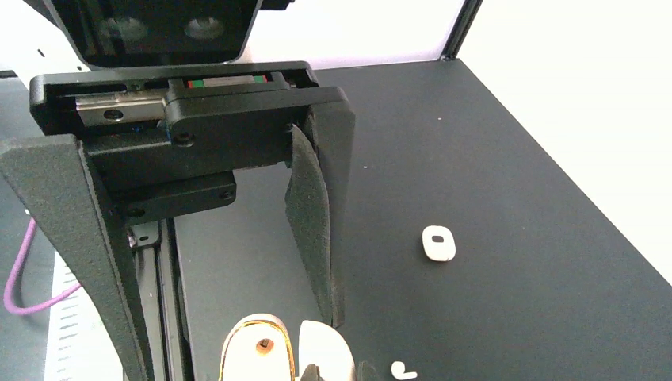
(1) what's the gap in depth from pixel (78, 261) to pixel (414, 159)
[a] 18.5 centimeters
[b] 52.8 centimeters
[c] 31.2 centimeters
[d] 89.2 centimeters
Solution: [b]
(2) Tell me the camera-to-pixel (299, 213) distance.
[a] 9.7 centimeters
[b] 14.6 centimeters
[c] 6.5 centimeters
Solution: [b]
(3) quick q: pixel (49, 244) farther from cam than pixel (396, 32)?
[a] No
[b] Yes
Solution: [a]
